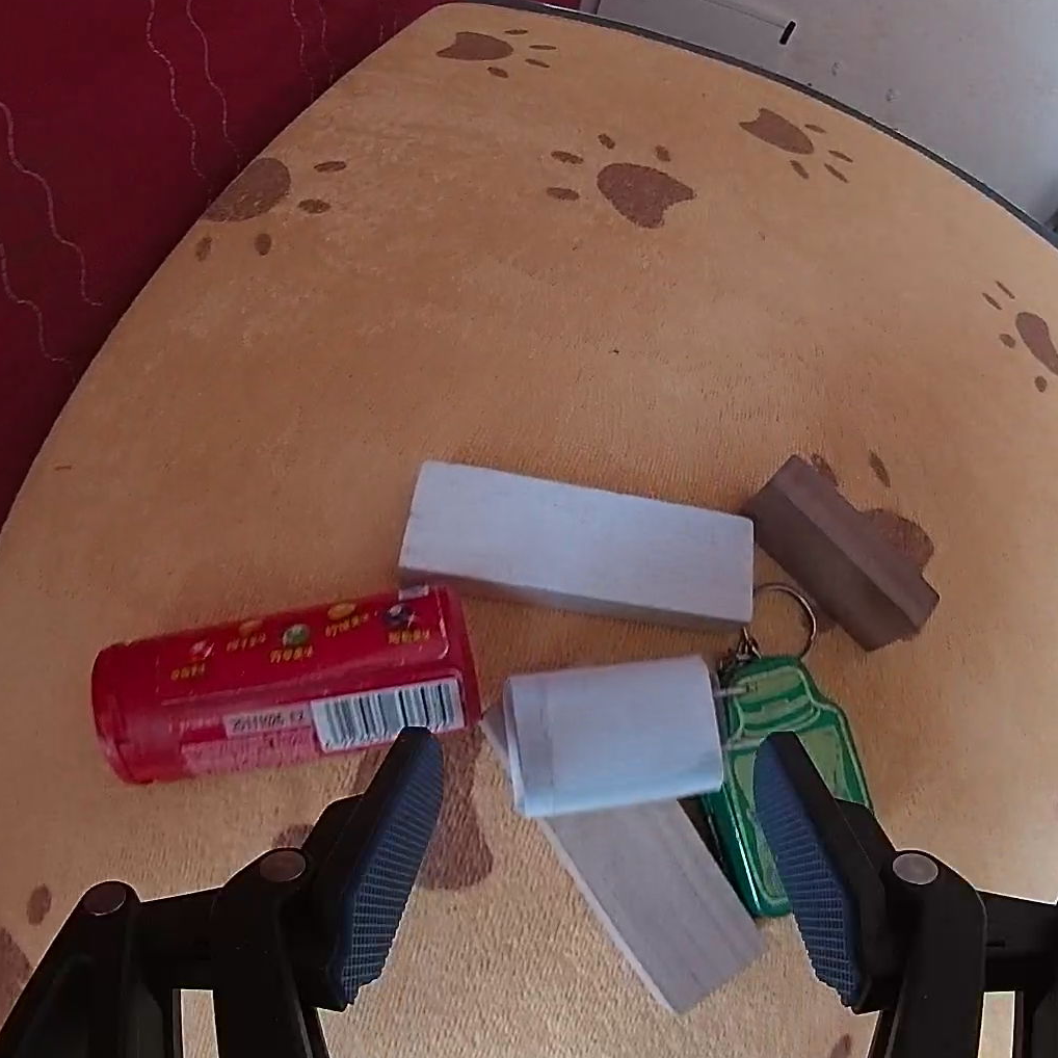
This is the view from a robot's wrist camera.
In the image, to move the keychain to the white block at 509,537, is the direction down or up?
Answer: up
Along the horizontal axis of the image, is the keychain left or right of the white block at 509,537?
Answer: right
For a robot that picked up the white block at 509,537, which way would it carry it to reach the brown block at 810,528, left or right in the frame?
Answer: right
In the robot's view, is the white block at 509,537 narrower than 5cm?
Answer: yes
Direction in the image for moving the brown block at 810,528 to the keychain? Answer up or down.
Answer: down
